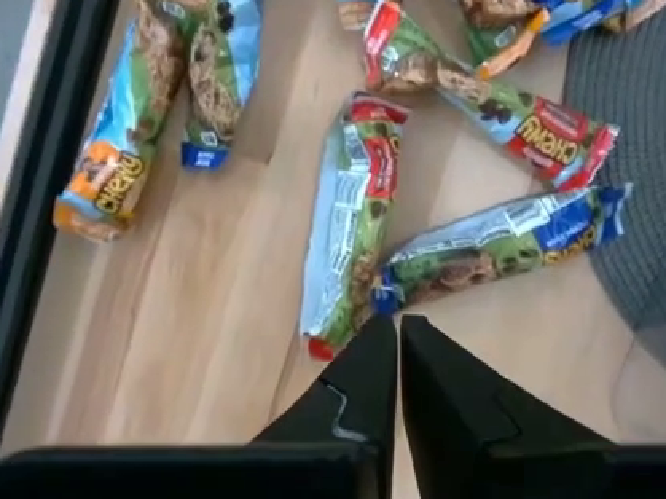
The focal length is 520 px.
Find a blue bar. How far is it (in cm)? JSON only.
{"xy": [505, 244], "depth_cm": 25.0}
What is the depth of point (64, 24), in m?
0.24
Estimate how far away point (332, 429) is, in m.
0.06
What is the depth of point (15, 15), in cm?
107.4
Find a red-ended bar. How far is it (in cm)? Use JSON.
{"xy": [354, 217], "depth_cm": 24.7}
